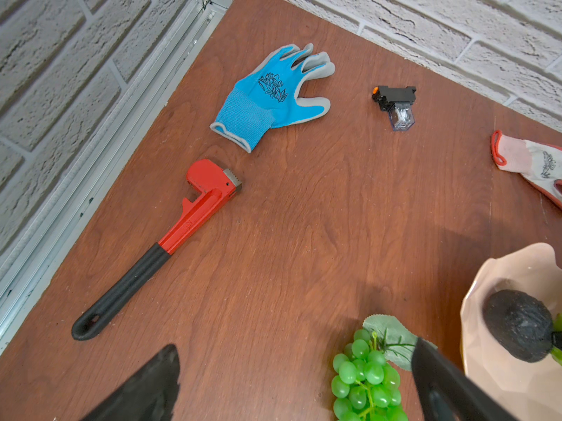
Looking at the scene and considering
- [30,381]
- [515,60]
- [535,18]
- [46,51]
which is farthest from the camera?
[515,60]

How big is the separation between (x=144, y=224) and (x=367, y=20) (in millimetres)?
496

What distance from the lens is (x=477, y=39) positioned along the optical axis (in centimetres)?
39.2

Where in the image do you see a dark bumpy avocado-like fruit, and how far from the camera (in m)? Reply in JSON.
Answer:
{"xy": [516, 325], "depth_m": 0.249}

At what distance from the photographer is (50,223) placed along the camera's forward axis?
1.042ft

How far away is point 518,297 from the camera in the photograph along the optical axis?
0.261 m

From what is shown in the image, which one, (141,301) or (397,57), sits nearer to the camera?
(141,301)

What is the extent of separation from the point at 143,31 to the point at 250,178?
0.928 ft

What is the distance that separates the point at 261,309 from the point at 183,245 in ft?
0.387

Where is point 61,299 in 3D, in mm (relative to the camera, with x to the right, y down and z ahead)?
(-230, 88, 265)

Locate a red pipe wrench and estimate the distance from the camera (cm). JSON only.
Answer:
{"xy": [184, 225], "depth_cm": 28.8}

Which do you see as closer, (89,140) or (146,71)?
(89,140)

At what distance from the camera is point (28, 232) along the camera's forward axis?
311mm

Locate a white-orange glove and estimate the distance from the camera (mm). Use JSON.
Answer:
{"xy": [549, 167], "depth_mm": 392}

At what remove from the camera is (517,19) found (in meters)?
0.352

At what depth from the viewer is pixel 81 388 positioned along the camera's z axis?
0.795 feet

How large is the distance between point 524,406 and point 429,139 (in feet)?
1.210

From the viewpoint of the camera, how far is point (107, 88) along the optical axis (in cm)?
36.0

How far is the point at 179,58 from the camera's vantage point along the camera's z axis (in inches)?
16.16

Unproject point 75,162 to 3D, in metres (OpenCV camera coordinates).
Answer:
(-0.280, -0.061, 0.348)
